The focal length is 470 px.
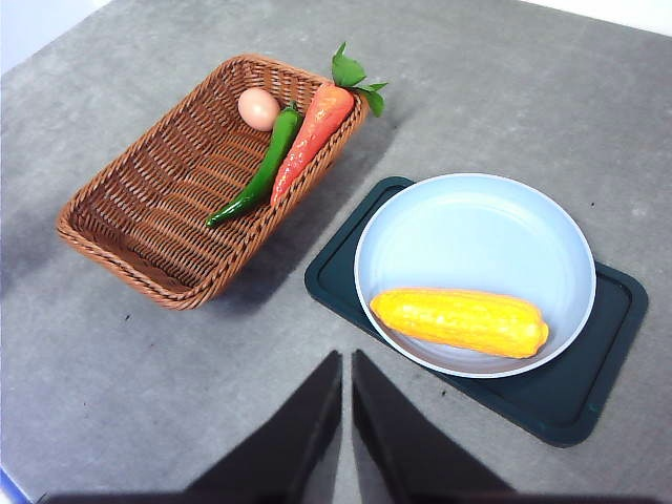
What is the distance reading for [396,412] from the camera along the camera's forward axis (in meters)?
0.087

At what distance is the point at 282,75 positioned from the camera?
0.532 meters

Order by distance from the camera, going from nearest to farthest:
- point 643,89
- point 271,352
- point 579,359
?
point 579,359, point 271,352, point 643,89

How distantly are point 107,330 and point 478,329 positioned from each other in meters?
0.340

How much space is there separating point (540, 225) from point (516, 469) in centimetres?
20.8

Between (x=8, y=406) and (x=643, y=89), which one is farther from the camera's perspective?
(x=643, y=89)

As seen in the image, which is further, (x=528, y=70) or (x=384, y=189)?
(x=528, y=70)

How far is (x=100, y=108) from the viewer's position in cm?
63.5

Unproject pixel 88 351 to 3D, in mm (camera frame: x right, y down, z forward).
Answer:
(-238, 94, 443)

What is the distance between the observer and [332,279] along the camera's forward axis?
0.447 m

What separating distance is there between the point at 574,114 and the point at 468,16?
0.735 ft

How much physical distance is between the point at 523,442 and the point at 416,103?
1.265ft

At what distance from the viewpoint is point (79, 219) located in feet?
1.530

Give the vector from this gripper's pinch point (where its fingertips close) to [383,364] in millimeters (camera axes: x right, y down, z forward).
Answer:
(32, 67, 276)

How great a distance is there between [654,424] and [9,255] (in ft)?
2.061

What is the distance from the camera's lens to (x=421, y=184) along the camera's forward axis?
45.5 cm

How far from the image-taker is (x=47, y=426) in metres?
0.408

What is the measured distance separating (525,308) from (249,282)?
250 mm

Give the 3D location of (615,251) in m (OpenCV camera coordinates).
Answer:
(0.244, 0.001, 0.428)

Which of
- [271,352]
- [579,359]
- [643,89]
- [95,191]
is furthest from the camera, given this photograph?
[643,89]

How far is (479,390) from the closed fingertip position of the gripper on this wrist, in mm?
282

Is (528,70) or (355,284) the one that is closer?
(355,284)

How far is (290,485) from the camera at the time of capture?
6.6 cm

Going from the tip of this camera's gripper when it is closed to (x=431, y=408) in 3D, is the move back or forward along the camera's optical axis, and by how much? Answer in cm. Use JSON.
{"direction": "forward", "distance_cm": 25.2}

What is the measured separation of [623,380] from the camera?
14.48 inches

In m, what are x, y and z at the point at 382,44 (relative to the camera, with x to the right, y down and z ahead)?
(0.051, -0.275, 0.634)

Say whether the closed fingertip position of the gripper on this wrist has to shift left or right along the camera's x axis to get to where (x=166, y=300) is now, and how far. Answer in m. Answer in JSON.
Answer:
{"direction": "left", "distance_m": 0.146}
